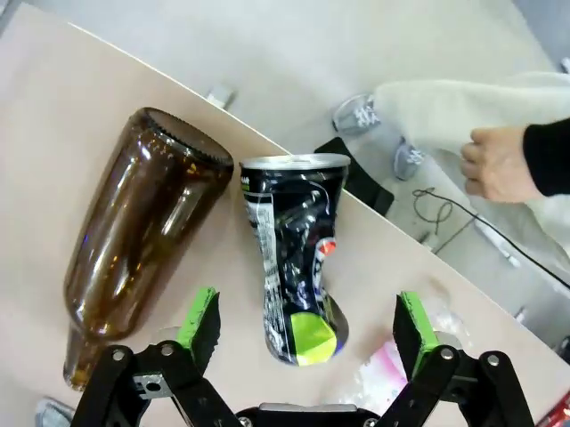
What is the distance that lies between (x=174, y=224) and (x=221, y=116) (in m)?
0.067

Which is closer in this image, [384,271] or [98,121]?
[98,121]

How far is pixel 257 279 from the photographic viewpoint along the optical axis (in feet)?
0.657

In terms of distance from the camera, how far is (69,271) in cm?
13.8

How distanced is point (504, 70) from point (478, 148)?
1.147m

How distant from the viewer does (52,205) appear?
6.58 inches

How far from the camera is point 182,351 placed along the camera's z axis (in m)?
0.098

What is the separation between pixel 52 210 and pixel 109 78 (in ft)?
0.296

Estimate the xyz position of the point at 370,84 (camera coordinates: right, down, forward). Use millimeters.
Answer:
(288, -454, 1003)

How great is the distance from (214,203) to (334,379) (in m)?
0.187

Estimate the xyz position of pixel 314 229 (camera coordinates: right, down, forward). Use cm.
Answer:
(1.3, 0.5, 13.9)

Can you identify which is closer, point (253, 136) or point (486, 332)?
point (253, 136)

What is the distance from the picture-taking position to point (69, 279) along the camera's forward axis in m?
0.137

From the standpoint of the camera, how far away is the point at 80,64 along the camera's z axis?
0.142 meters

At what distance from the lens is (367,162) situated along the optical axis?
1.093 metres

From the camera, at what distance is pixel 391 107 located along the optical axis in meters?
0.751

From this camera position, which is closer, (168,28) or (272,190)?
(272,190)
